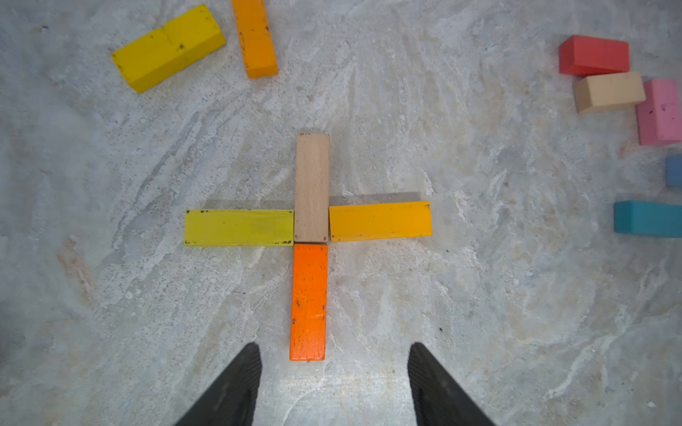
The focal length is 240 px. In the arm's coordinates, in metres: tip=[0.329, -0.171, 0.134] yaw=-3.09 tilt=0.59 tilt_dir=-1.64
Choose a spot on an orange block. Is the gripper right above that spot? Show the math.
Orange block: pixel (311, 255)
Where the gripper would land: (326, 296)
Error right in the image ≈ -0.013 m
Error up in the image ≈ 0.032 m
Image right, in the arm's axes = (cos(yaw), sin(yaw)) = (cos(-3.09), sin(-3.09)) = (-0.999, -0.052)
Image up, in the arm's axes = (-sin(yaw), cos(yaw)) = (0.052, -0.999)
Move = error right × image right + error up × image up = -0.013 × (-0.999, -0.052) + 0.032 × (0.052, -0.999) = (0.015, -0.031) m
Target = tip + move = (0.329, -0.171) + (0.015, -0.031) = (0.344, -0.202) m
Distance to move = √(0.015² + (-0.031)²) = 0.034 m
Lined up (within 0.02 m)? 0.034 ≥ 0.02, so no
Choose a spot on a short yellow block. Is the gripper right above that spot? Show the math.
Short yellow block: pixel (214, 228)
Where the gripper would land: (326, 296)
Error right in the image ≈ -0.092 m
Error up in the image ≈ 0.053 m
Image right, in the arm's axes = (cos(yaw), sin(yaw)) = (cos(-3.09), sin(-3.09)) = (-0.999, -0.052)
Image up, in the arm's axes = (-sin(yaw), cos(yaw)) = (0.052, -0.999)
Move = error right × image right + error up × image up = -0.092 × (-0.999, -0.052) + 0.053 × (0.052, -0.999) = (0.095, -0.048) m
Target = tip + move = (0.329, -0.171) + (0.095, -0.048) = (0.424, -0.219) m
Distance to move = √(0.095² + (-0.048)²) = 0.106 m
Lined up (within 0.02 m)? 0.106 ≥ 0.02, so no
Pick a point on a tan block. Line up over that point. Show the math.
Tan block: pixel (602, 92)
Where the gripper would land: (326, 296)
Error right in the image ≈ 0.273 m
Error up in the image ≈ 0.180 m
Image right, in the arm's axes = (cos(yaw), sin(yaw)) = (cos(-3.09), sin(-3.09)) = (-0.999, -0.052)
Image up, in the arm's axes = (-sin(yaw), cos(yaw)) = (0.052, -0.999)
Move = error right × image right + error up × image up = 0.273 × (-0.999, -0.052) + 0.180 × (0.052, -0.999) = (-0.263, -0.194) m
Target = tip + move = (0.329, -0.171) + (-0.263, -0.194) = (0.066, -0.365) m
Distance to move = √((-0.263)² + (-0.194)²) = 0.327 m
Lined up already (within 0.02 m)? 0.327 ≥ 0.02, so no
